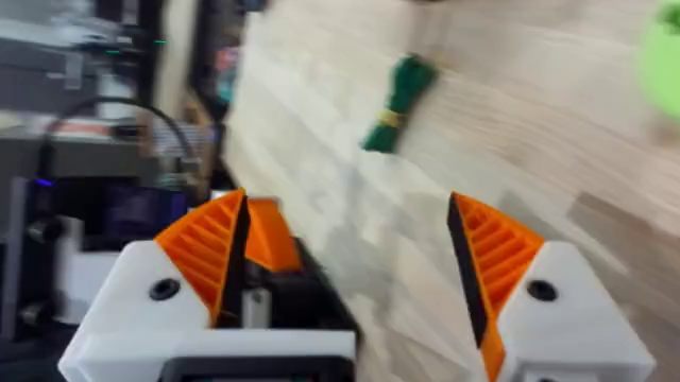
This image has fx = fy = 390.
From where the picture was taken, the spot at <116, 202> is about 114.3 cm away.
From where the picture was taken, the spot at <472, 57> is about 31.7 cm away.
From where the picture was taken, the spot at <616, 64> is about 22.8 cm away.
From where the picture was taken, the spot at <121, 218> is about 115.5 cm away.
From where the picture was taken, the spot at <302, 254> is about 54.6 cm away.
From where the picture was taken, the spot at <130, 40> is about 368.1 cm away.
